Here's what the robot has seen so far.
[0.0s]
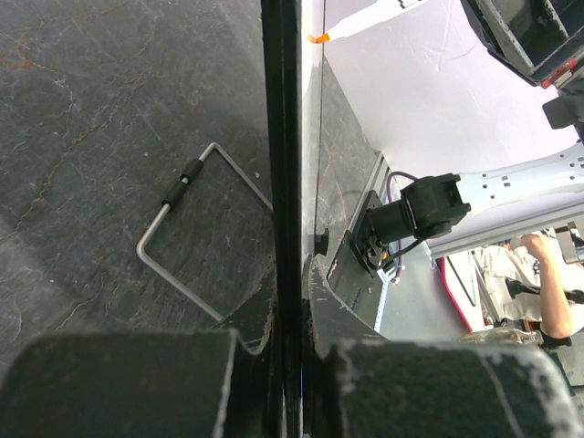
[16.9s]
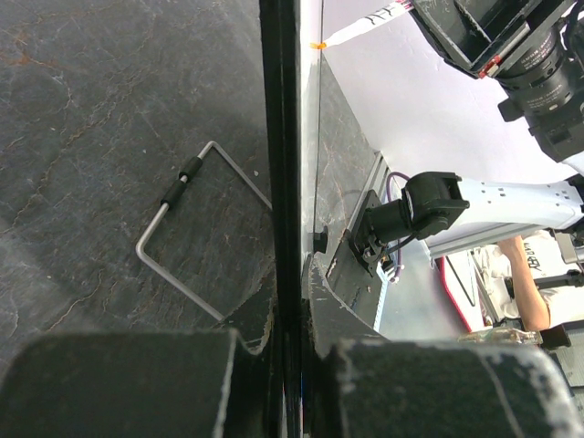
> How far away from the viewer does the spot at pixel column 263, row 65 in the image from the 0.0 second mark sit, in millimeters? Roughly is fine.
487 millimeters
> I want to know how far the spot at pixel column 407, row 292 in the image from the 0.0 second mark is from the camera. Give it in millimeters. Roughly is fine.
664 millimeters
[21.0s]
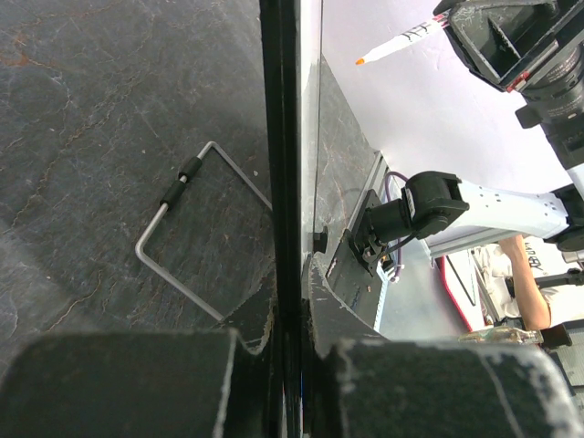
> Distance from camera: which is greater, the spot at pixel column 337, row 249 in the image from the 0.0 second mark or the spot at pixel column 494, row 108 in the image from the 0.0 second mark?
The spot at pixel column 494, row 108 in the image from the 0.0 second mark
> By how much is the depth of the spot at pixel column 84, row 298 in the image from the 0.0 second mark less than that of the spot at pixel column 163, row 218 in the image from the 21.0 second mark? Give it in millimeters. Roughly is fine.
64 millimeters
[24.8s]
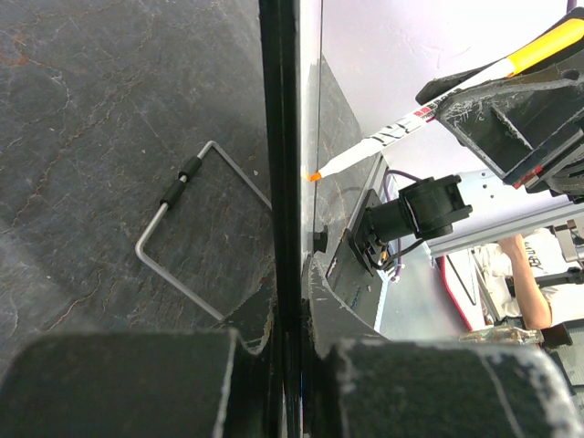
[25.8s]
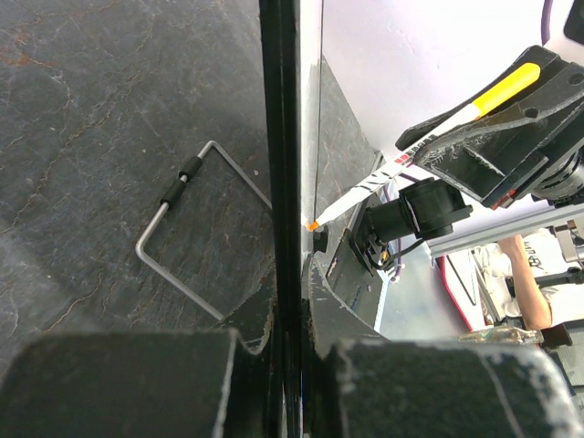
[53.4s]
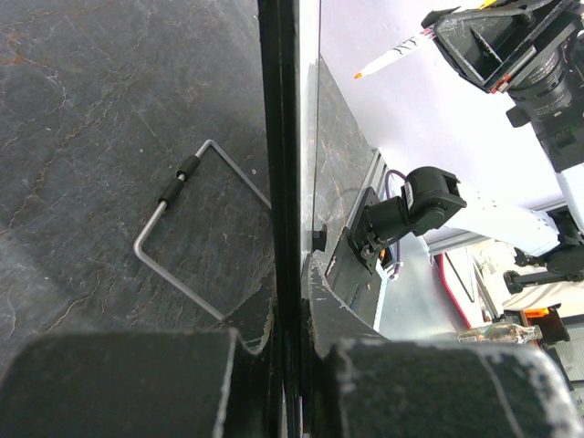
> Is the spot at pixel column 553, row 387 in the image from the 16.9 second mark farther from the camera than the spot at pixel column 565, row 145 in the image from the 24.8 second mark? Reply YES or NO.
NO
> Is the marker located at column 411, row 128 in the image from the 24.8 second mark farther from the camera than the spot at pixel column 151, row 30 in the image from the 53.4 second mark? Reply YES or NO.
NO
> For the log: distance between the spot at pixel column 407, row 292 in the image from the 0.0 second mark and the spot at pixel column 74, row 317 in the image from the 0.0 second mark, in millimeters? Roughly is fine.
578 millimeters
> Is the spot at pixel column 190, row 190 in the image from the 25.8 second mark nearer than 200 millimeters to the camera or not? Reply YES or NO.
NO
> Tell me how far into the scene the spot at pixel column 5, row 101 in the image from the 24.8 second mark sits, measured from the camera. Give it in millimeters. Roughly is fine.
200 millimeters
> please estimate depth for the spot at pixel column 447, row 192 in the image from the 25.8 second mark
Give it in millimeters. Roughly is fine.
509 millimeters
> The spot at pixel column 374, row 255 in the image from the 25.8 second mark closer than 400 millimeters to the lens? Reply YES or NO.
NO
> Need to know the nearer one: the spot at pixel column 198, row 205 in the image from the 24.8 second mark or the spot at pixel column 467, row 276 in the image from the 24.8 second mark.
The spot at pixel column 198, row 205 in the image from the 24.8 second mark
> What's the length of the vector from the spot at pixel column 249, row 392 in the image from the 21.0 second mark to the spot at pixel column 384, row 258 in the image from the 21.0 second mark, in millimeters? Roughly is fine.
592 millimeters
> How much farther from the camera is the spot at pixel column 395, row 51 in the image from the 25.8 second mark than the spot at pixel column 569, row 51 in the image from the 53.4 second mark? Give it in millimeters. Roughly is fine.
371 millimeters
